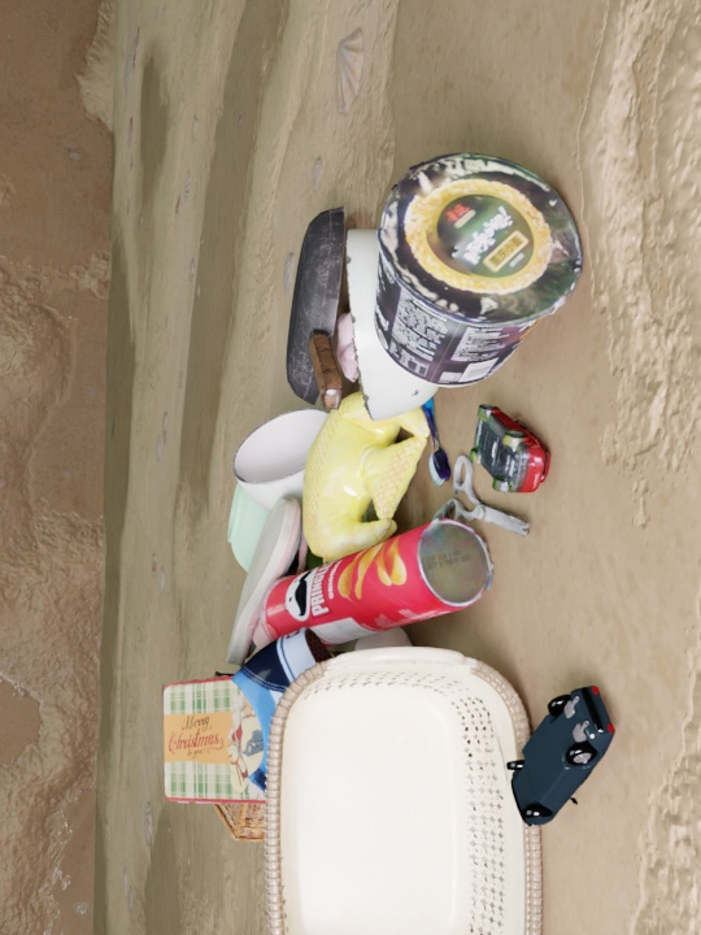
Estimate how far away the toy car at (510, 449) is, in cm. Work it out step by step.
Opposite edges: (500, 408), (500, 492)
Real span parallel to the image plane ≈ 5.8 cm
Span in pixels = 492 - 408 = 84 px
Focal length ≈ 1190 px
Distance = focal length × real span / span in pixels = 1190 × 5.8 / 84 = 82.2 cm
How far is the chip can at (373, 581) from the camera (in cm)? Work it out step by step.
Opposite edges: (253, 636), (490, 558)
Real span parallel to the image plane ≈ 20.0 cm
Span in pixels = √((490 - 253)² + (636 - 558)²) = 250 px
Distance = focal length × real span / span in pixels = 1190 × 20.0 / 250 = 95.2 cm
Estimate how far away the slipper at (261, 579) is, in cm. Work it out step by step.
Opposite edges: (294, 498), (239, 664)
Real span parallel to the image plane ≈ 17.4 cm
Span in pixels = √((294 - 239)² + (664 - 498)²) = 175 px
Distance = focal length × real span / span in pixels = 1190 × 17.4 / 175 = 118.3 cm
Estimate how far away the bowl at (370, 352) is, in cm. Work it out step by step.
Opposite edges: (347, 230), (417, 408)
Real span parallel to the image plane ≈ 15.1 cm
Span in pixels = √((417 - 347)² + (408 - 230)²) = 191 px
Distance = focal length × real span / span in pixels = 1190 × 15.1 / 191 = 94.1 cm
